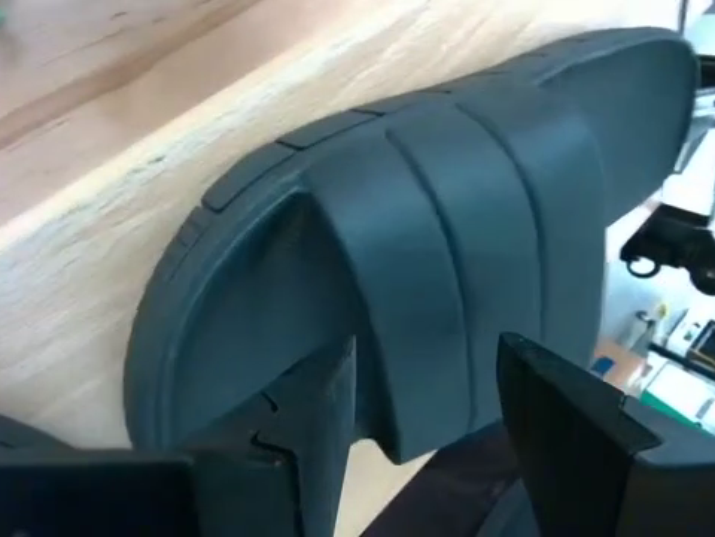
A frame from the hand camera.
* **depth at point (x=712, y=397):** 299 cm
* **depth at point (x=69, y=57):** 22 cm
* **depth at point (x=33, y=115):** 22 cm
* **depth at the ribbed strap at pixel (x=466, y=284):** 13 cm
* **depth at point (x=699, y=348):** 325 cm
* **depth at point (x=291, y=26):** 27 cm
